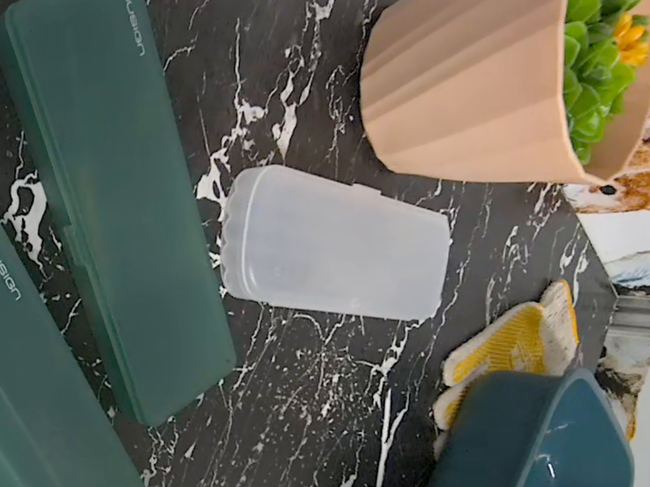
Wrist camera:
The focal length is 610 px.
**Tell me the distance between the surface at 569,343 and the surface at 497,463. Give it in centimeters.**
24.3 centimeters

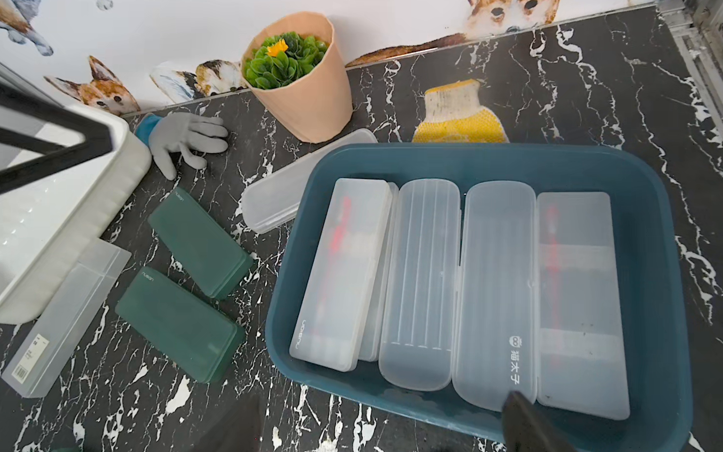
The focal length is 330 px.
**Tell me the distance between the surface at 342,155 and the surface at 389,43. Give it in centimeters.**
28.2 centimeters

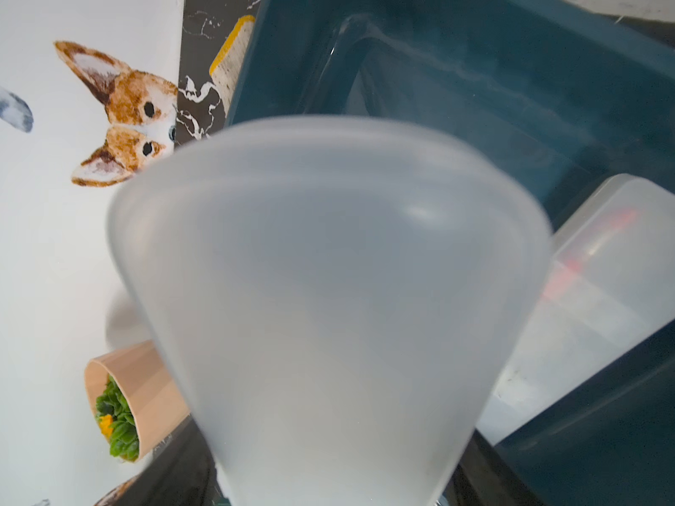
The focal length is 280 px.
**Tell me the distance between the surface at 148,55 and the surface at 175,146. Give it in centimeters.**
10.1 centimeters

